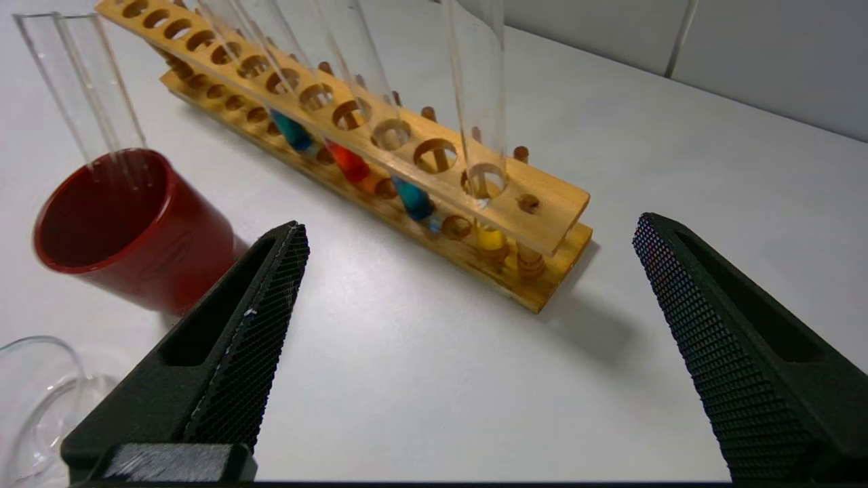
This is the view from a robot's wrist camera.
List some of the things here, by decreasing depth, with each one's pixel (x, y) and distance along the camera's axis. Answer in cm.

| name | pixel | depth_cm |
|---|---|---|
| red cup | [159, 245] | 23.5 |
| glass test tube | [73, 55] | 22.8 |
| wooden test tube rack | [539, 212] | 19.9 |

